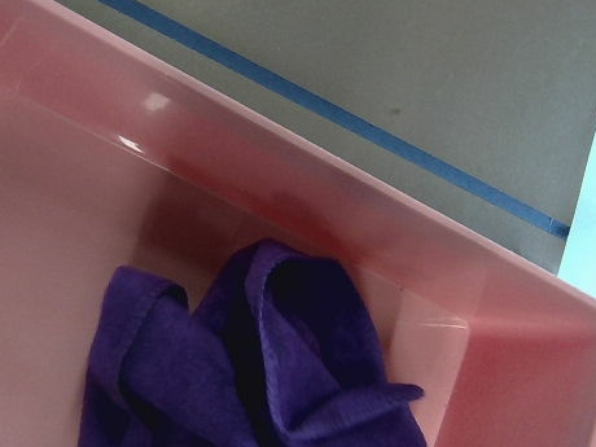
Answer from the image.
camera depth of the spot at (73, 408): 28.4 centimeters
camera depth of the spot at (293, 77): 34.6 centimeters
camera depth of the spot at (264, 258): 28.0 centimeters
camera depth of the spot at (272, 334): 26.9 centimeters
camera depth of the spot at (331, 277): 30.6 centimeters
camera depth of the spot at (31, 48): 24.3 centimeters
